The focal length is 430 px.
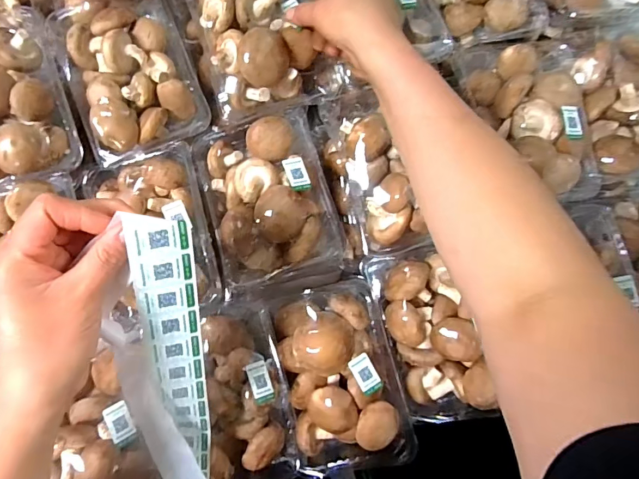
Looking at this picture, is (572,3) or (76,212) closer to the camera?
(76,212)

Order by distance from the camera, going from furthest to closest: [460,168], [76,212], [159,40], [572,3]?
[572,3], [159,40], [460,168], [76,212]

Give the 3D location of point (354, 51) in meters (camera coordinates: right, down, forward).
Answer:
(0.026, -0.152, 0.348)

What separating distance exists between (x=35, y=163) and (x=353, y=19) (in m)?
0.32

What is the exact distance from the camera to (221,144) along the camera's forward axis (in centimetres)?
44.1

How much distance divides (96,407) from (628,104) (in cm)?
61.2

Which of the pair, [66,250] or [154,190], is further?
[154,190]

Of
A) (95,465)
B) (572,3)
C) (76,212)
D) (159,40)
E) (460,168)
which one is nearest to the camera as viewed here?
(76,212)

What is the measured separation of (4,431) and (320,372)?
0.27m

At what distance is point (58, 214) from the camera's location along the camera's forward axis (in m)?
0.23

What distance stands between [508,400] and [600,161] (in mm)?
313

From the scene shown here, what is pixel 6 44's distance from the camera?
369 mm

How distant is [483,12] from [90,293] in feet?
1.57

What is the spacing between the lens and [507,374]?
297mm

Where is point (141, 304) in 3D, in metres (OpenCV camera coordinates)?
(-0.117, 0.043, 0.272)

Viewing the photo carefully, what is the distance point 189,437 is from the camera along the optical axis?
368 millimetres

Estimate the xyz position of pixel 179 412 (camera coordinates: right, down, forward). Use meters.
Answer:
(-0.114, 0.138, 0.344)

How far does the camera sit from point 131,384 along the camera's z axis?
32.2cm

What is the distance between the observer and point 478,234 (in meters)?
0.32

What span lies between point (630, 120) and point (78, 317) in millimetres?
545

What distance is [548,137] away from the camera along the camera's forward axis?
0.47m

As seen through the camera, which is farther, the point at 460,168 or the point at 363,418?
the point at 363,418

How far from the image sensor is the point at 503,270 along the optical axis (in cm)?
30.9
